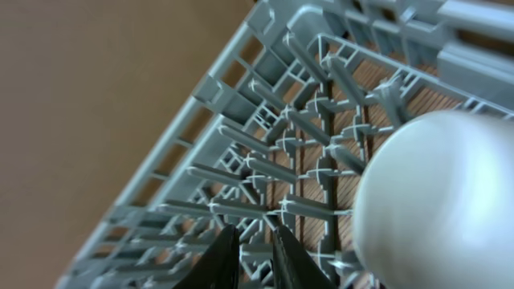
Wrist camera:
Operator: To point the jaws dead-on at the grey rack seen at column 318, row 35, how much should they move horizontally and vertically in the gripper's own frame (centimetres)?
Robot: Right by 7.5 centimetres / up by 6.0 centimetres.
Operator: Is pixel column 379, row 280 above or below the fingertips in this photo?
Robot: Below.
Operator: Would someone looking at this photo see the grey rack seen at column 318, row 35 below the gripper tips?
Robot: No.
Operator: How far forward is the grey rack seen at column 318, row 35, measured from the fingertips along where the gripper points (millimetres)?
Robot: 267 millimetres.
